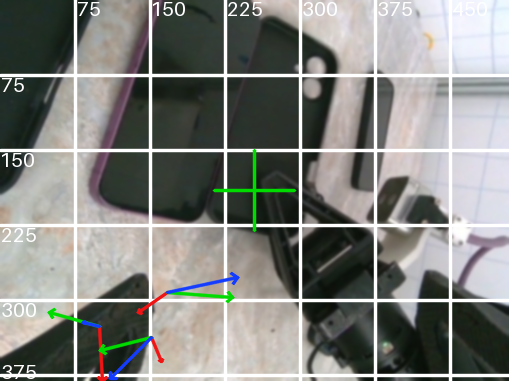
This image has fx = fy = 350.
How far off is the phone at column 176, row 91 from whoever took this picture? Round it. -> Approx. 7 inches.
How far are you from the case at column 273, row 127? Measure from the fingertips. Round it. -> Approx. 7 inches.
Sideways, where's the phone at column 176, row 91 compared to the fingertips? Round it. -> Left 2 inches.
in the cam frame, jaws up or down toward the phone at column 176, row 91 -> Up.
